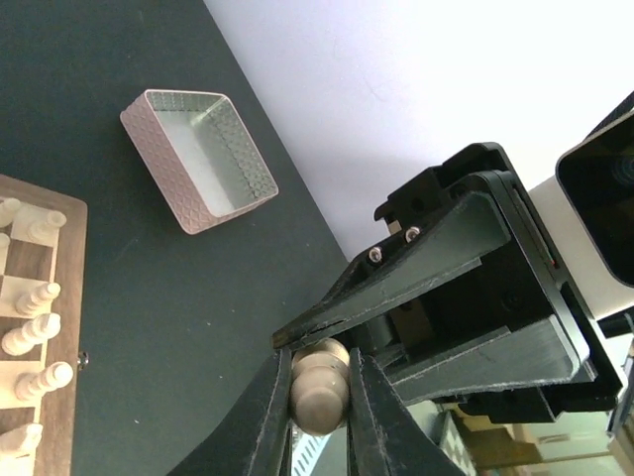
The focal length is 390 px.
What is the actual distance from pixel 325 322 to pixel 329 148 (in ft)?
2.430

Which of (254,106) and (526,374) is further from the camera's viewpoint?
(254,106)

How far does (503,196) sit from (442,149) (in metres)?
0.648

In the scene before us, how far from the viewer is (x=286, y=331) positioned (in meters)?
0.102

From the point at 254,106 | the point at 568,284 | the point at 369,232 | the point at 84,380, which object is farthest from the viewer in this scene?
the point at 369,232

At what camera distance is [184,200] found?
0.460m

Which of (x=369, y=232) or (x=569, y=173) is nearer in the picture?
(x=569, y=173)

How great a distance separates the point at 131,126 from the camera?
0.458m

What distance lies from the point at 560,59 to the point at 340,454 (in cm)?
70.5

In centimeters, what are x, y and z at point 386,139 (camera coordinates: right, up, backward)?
(13.4, 19.9, -76.4)

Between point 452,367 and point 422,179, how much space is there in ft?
0.265

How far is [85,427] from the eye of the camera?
30.5 centimetres

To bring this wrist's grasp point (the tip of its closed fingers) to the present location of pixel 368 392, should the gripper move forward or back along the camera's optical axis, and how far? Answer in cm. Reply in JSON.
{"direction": "back", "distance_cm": 2.6}

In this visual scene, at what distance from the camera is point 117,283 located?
37.6 centimetres

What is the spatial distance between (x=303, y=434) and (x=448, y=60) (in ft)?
2.133

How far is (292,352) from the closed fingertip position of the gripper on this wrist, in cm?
0.9

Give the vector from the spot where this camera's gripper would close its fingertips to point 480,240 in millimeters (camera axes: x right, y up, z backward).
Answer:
(49, 33, -24)

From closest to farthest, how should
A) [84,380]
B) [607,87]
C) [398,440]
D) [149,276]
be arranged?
1. [398,440]
2. [84,380]
3. [149,276]
4. [607,87]

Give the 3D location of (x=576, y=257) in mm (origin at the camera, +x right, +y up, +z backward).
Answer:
(90, -6, -134)

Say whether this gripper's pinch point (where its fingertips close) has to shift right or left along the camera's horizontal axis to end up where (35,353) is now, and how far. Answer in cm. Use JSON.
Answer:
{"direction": "left", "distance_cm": 20.5}

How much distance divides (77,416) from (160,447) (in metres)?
0.081

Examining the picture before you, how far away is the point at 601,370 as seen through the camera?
0.130 m

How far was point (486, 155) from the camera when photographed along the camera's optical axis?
0.141m

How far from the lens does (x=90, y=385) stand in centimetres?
32.0

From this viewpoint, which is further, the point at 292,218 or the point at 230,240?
the point at 292,218

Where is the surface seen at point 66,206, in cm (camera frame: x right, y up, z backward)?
(-22.2, 3.0, -33.9)

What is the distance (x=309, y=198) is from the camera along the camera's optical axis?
796 millimetres
